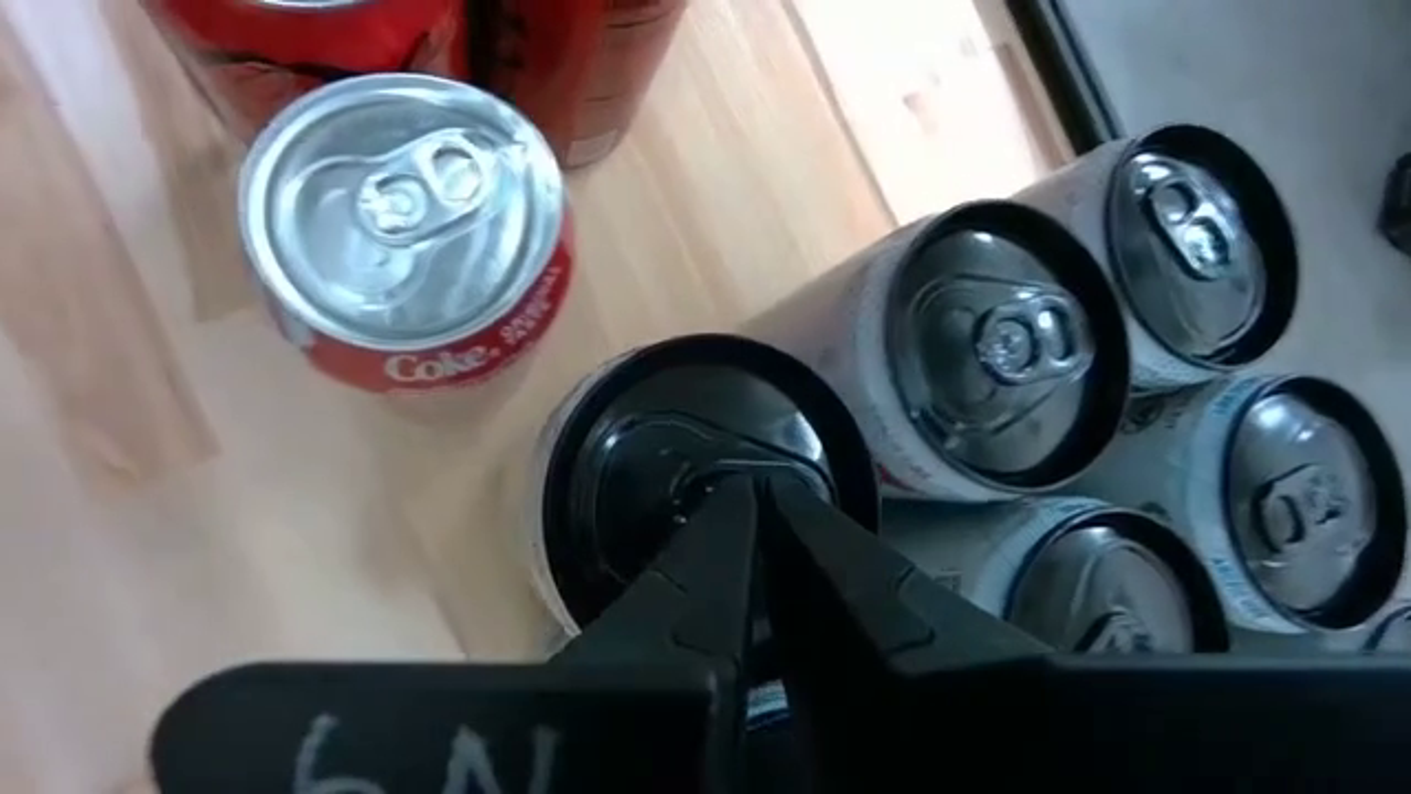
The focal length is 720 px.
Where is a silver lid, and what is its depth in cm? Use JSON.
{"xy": [400, 175], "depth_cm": 12.3}
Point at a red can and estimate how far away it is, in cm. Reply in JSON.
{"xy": [267, 47], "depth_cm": 13.4}
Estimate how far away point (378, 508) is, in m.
0.27
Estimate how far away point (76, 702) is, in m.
0.23
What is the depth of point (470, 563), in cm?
27.7
